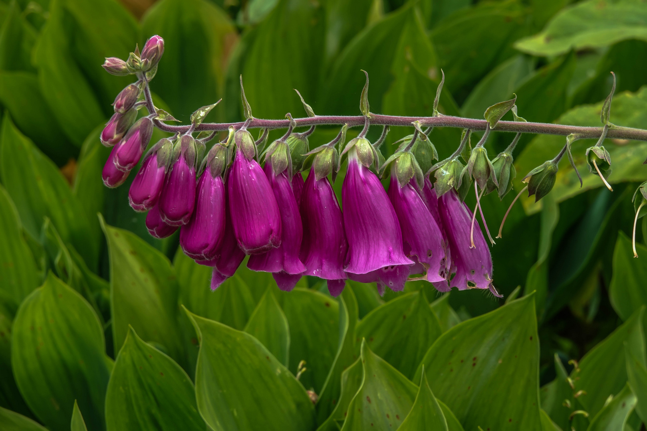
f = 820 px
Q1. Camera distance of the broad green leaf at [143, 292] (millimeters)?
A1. approximately 402 millimeters

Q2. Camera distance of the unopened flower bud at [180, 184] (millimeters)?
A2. approximately 261 millimeters

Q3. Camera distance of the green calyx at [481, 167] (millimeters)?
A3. approximately 269 millimeters

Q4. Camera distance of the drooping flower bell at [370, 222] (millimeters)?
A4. approximately 273 millimeters

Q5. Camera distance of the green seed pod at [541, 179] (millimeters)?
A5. approximately 278 millimeters

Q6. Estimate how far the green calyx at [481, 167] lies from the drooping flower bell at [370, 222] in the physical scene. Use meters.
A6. approximately 0.041 meters

